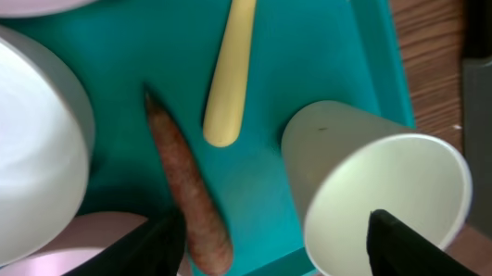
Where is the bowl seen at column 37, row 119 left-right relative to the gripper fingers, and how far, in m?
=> Left by 0.124 metres.
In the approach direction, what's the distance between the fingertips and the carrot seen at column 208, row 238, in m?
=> Roughly 0.061 metres.
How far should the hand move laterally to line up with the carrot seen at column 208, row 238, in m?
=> Left by 0.042 metres.
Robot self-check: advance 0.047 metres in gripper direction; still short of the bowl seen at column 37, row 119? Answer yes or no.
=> Yes.
